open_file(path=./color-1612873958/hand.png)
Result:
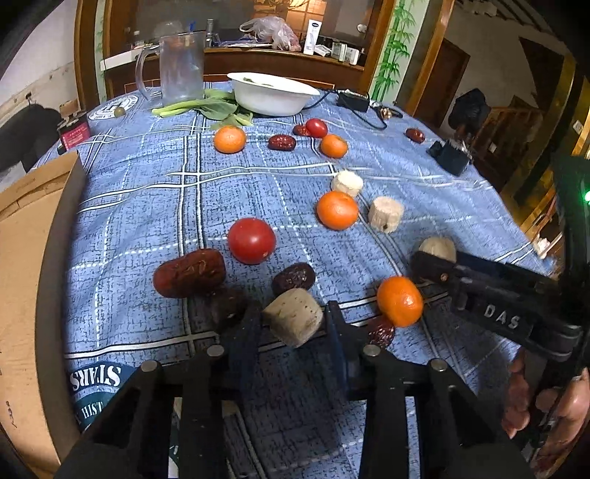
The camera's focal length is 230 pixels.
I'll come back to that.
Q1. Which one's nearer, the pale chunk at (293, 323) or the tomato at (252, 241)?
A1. The pale chunk, by the look of it.

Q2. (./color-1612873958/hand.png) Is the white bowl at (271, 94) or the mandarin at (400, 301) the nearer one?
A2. That would be the mandarin.

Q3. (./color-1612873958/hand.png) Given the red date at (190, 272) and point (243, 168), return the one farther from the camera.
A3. Point (243, 168) is the farther one.

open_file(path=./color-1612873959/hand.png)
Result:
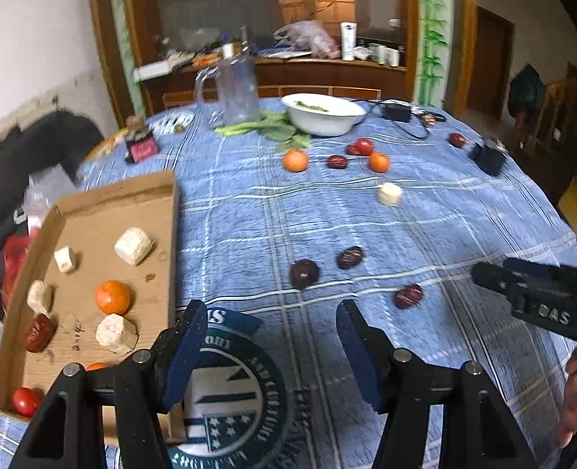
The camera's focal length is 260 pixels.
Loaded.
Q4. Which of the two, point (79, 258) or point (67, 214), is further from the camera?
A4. That would be point (67, 214).

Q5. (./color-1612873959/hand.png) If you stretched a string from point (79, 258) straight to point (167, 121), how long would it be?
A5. Somewhere around 17.0 inches.

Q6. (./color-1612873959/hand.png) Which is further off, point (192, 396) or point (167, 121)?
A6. Point (167, 121) is further.

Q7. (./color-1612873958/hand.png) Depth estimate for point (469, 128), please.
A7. Its depth is about 80.0 inches.

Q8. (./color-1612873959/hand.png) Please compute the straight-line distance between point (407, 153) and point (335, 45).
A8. My estimate is 28.2 inches.

